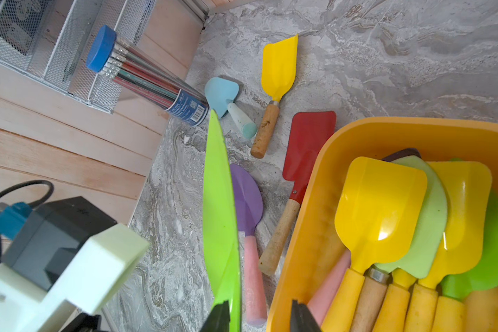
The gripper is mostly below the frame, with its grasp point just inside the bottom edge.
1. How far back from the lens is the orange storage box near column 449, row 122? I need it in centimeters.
18.0
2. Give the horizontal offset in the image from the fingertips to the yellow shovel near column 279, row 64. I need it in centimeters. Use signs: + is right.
2.4
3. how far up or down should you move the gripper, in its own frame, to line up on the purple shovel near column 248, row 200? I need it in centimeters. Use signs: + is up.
-9.7
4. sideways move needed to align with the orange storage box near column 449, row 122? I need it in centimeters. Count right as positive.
14.2
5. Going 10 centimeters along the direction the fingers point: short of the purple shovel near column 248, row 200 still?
Yes.
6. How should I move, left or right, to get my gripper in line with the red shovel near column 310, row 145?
right
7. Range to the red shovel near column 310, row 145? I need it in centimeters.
31.2
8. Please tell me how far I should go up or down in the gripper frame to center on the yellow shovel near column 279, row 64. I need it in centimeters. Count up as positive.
7.6
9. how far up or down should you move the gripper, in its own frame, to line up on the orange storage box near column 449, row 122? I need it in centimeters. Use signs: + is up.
4.5
